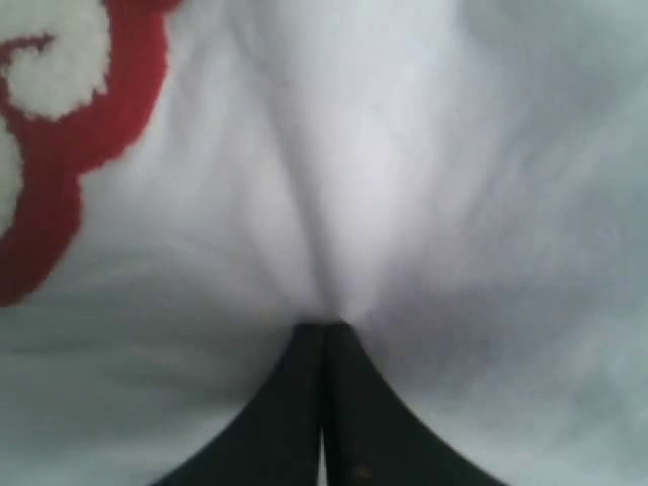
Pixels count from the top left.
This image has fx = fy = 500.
In this image, the depth of pixel (374, 181) is roughly 105 mm.
From where the picture was taken, pixel (516, 363) is about 110 mm away.
Between pixel (519, 120) and pixel (374, 181), the distance is 31 mm.
In terms of distance to the camera, between pixel (244, 415) and pixel (519, 120) the larger belongs to pixel (519, 120).
The distance from the camera to pixel (245, 217) comes out to 109 mm.
Along the camera's viewing axis, pixel (396, 239) is 108 mm out.
